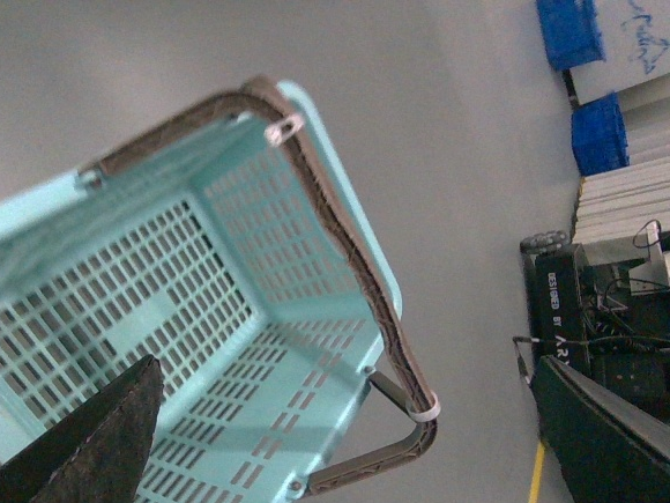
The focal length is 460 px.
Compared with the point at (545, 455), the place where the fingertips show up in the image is higher.
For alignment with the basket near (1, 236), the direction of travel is left.
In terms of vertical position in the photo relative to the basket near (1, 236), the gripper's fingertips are further down.
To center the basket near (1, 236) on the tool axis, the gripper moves 16.8 centimetres left and 3.3 centimetres down.
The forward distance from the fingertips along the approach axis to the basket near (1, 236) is 14.4 centimetres.
